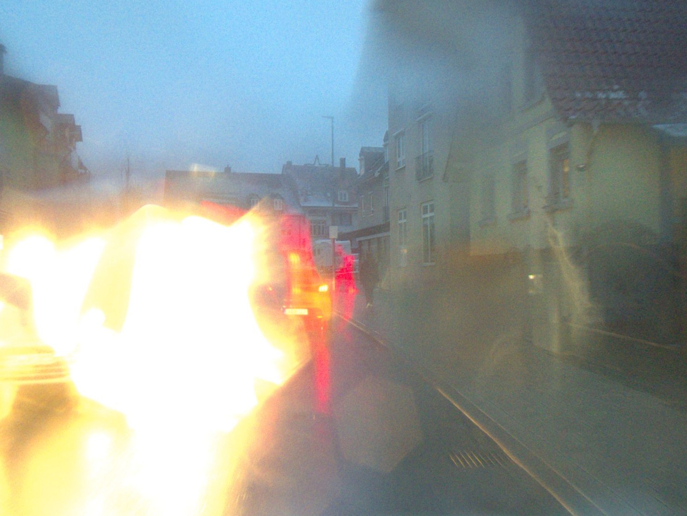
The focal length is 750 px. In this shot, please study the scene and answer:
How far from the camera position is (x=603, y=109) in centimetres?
1386

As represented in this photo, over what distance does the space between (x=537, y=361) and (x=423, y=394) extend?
2734 mm

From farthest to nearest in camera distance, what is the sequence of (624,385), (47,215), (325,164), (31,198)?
(325,164) > (47,215) > (31,198) > (624,385)

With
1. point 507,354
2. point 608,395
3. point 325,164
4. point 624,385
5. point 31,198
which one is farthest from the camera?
point 325,164

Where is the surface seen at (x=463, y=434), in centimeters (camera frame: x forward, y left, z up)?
(674, -108, -152)

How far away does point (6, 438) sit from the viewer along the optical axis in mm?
7996

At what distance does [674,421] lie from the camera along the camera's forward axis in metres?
6.65

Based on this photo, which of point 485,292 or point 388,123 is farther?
point 388,123

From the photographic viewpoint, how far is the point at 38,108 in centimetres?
3394

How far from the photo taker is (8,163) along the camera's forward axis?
29755 mm

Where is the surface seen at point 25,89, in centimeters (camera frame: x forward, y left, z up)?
(3370, 1429, 722)

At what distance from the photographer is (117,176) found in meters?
47.1

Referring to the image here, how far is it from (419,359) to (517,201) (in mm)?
7772

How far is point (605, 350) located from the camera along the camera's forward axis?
10.0 metres

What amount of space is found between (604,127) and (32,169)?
26.7 metres

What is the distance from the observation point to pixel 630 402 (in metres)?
7.64

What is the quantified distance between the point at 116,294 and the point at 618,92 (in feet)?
32.9

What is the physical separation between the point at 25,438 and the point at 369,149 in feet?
164

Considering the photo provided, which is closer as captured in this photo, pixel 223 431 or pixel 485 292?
pixel 223 431

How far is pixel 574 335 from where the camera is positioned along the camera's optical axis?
37.5ft

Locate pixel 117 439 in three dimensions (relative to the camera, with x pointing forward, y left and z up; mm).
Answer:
(8633, 2605, -1994)

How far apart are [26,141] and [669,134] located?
88.1 feet

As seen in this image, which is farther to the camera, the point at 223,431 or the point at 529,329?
the point at 529,329
